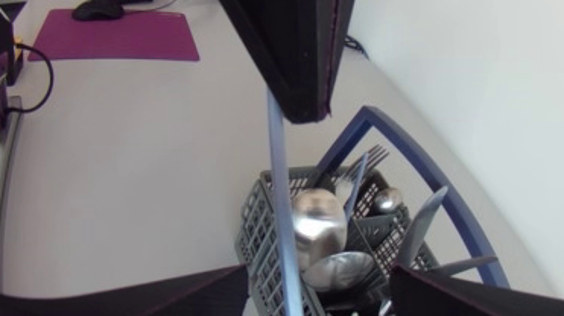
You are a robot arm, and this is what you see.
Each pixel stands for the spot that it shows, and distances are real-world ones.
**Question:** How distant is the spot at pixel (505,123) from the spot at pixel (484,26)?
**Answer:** Roughly 24.8 centimeters

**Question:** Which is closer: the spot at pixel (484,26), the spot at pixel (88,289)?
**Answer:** The spot at pixel (88,289)

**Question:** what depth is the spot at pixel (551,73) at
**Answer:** Roughly 55.7 centimeters

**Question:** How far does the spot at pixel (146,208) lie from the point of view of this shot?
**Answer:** Roughly 38.1 centimeters

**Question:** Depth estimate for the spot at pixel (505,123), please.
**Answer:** Roughly 66.3 centimeters

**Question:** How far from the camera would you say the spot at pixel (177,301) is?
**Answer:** Roughly 7.0 centimeters

